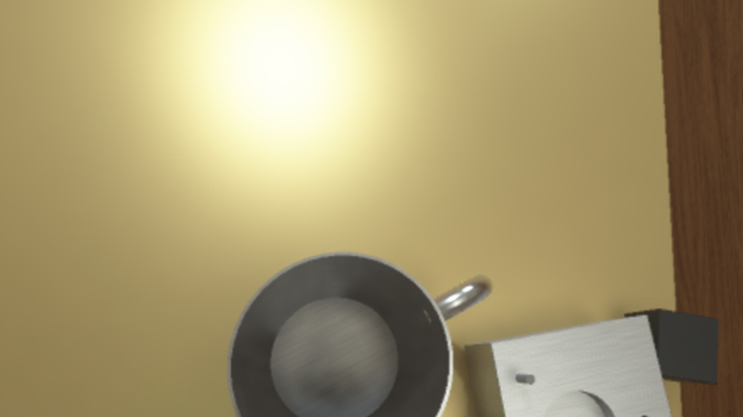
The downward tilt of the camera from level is 74 deg.
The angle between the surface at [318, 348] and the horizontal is 0 deg.
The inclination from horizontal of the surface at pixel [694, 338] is 0 deg.
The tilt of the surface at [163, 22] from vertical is 90 deg.
